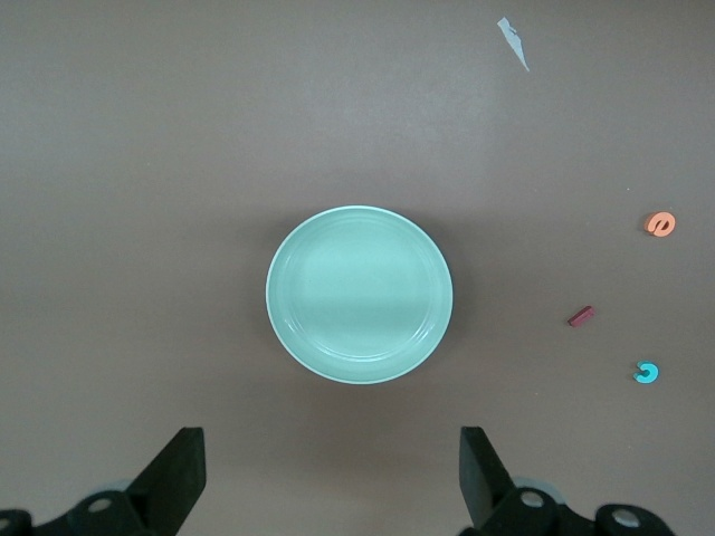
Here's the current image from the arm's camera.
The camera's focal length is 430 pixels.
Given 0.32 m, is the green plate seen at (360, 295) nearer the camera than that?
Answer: No
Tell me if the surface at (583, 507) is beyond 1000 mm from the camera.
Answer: No
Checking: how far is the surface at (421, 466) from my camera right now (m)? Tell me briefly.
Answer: Along the camera's viewing axis, the surface at (421, 466) is 0.533 m out.
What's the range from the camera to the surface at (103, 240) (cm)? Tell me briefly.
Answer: In camera coordinates, the surface at (103, 240) has a depth of 48.3 cm.
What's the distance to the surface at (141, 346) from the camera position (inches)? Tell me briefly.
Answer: The surface at (141, 346) appears at a camera distance of 20.2 in.
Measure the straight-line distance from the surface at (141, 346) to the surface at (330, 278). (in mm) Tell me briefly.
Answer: As the crow flies, the surface at (141, 346) to the surface at (330, 278) is 246 mm.
